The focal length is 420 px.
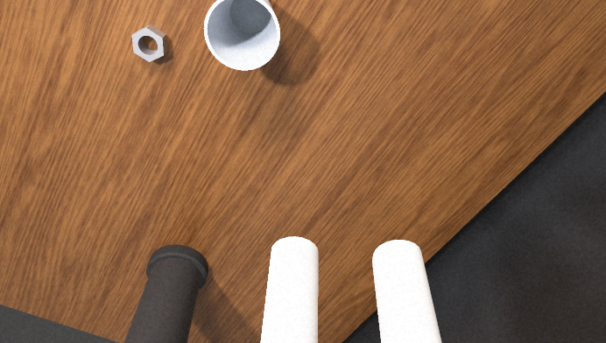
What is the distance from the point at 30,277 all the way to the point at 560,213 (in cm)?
80.5

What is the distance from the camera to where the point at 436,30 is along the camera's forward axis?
0.470 meters

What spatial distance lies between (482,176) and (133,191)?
1.567 feet

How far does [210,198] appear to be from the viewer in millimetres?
582

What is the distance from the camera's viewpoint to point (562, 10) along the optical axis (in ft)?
1.519

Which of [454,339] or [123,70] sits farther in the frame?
[454,339]

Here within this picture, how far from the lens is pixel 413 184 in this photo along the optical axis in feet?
1.902

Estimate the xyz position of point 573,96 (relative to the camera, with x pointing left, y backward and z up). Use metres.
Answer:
(-0.333, -0.518, 0.092)

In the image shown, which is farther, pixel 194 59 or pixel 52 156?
pixel 52 156

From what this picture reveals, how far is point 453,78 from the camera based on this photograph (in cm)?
50.1

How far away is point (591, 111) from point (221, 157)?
0.557 meters

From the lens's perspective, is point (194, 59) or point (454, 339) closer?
point (194, 59)

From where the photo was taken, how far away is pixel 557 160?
2.138 feet

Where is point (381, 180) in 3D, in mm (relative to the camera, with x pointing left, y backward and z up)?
(-107, -575, -13)

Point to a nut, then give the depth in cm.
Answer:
[143, 49], 46.1 cm

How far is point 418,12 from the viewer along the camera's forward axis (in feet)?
1.509

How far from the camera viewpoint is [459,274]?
28.37 inches

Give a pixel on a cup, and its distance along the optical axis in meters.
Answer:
(242,30), 0.460 meters

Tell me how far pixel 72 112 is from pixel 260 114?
22.8 centimetres
